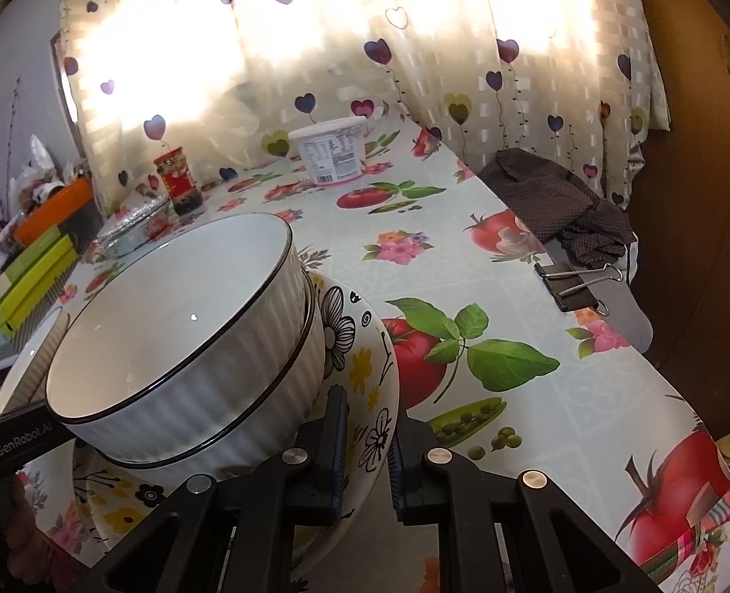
1. The point at [450, 471] — depth? Answer in a sentence.
Looking through the camera, the point at [450, 471] is about 6.7cm away.
2. how far away is the point at [143, 242] from the camera in this shot
Use a full sentence.
The distance between the camera and the point at [143, 242] comes out to 46.8cm.
3. Camera distance of the point at [367, 47]? Tell me briefly.
The point at [367, 47] appears at a camera distance of 51.7cm.
4. Compute the depth of the point at [301, 57] in camera coordinates. Answer in a sentence.
The picture puts the point at [301, 57] at a depth of 50.6cm.
5. For the point at [199, 304] and the point at [227, 367], which is farther from the camera? Answer in a sentence.
In this photo, of the point at [199, 304] and the point at [227, 367], the more distant one is the point at [199, 304].
6. What's the z-distance of the point at [303, 76] from the camera? Answer in a sentence.
The camera sees the point at [303, 76] at a depth of 53.4cm.
